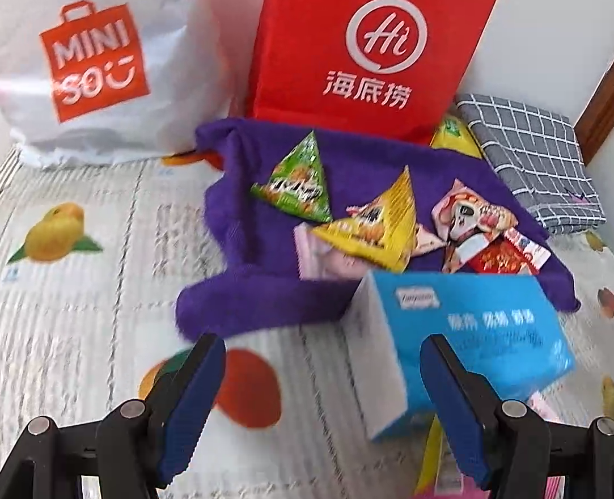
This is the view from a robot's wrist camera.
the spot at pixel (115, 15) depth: 191 mm
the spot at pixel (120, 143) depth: 284 mm
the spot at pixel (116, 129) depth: 265 mm
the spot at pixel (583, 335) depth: 286 mm
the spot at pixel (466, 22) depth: 282 mm
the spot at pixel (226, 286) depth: 196 mm
